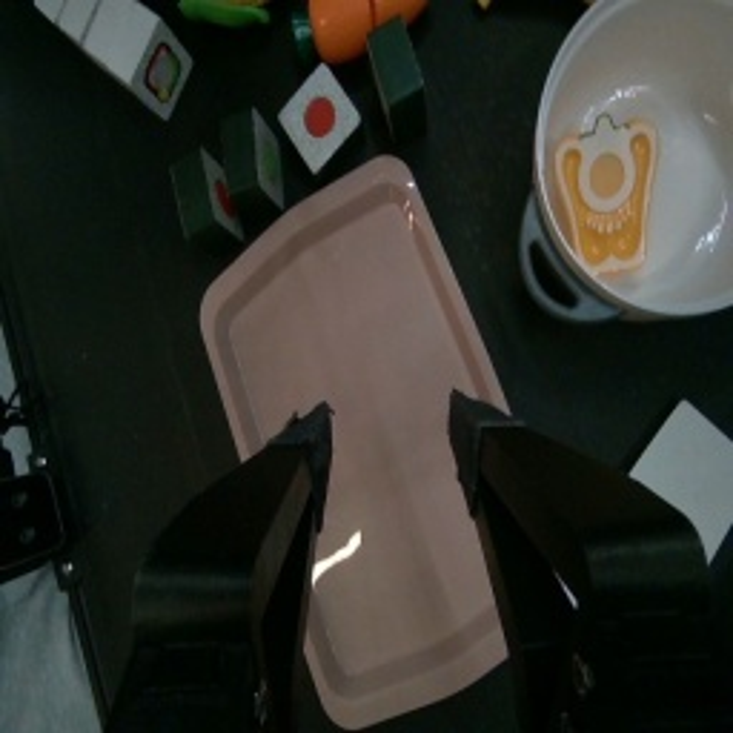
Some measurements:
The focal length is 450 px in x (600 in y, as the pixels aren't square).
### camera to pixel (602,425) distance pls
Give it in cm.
Roughly 24 cm from the viewpoint.

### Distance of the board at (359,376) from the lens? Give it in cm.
I'd say 27 cm.

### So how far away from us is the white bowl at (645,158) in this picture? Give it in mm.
About 222 mm from the camera.

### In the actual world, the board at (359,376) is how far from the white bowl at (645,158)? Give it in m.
Roughly 0.17 m in a straight line.

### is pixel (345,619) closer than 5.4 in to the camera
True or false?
False.

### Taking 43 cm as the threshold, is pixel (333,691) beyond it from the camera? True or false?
False.

